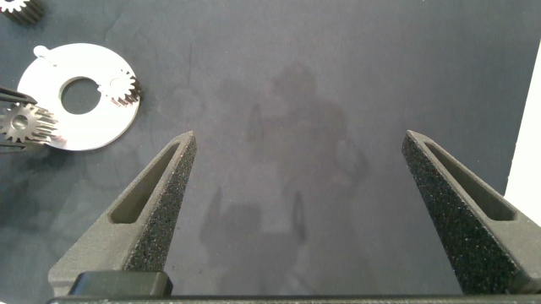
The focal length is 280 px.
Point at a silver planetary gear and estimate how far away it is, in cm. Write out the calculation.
Location: (122, 89)
Opposite edges: (111, 101), (136, 79)
Size in pixels = sqrt((136 - 111)^2 + (101 - 79)^2) = 33 px
Physical size ≈ 3.9 cm
Depth = focal length * physical size / size in pixels = 280 * 3.9 / 33 = 33.1 cm
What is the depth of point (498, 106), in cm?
41.6
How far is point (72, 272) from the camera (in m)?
0.065
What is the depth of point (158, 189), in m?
0.090
